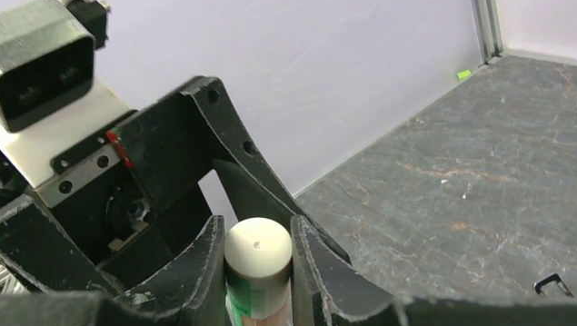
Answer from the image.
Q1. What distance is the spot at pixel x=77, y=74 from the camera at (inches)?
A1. Roughly 6.3 inches.

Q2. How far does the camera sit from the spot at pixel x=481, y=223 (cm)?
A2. I'd say 53.1 centimetres.

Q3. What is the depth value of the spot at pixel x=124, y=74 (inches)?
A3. Looks like 24.9 inches.

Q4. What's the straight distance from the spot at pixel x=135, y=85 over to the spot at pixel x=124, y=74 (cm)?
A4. That's roughly 2.5 centimetres.

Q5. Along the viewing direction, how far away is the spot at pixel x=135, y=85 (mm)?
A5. Its depth is about 646 millimetres.

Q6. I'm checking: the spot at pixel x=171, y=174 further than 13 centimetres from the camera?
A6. yes

